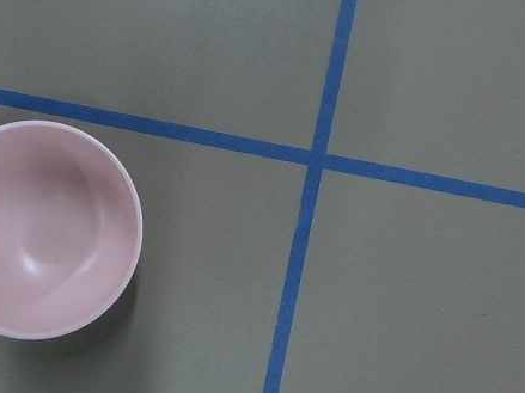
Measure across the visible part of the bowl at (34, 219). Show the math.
Real size: about 12.3 cm
Opposite edges: (32, 121), (32, 338)
Apparent size = 338 - 121 = 217 px
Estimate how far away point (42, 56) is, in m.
0.37
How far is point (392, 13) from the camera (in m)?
0.37
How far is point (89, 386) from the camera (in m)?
0.37
